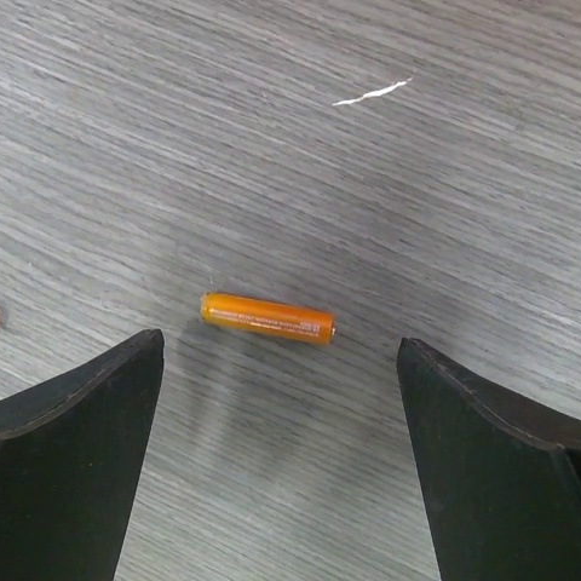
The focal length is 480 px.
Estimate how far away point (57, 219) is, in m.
0.166
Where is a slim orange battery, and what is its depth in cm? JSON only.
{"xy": [298, 323], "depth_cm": 14.9}
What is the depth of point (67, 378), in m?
0.103
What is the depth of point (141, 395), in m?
0.130
